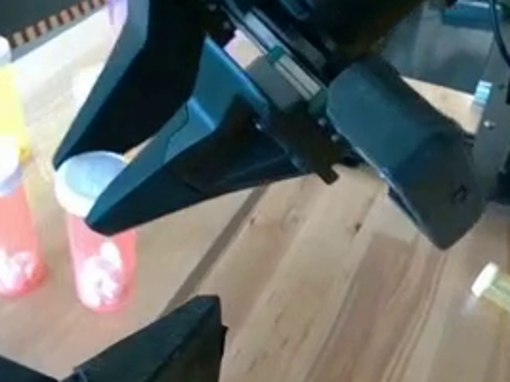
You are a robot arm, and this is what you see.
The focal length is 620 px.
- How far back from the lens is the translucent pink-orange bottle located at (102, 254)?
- 24.0 cm
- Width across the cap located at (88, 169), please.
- 2.3 cm
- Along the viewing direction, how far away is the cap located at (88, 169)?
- 21.0 cm
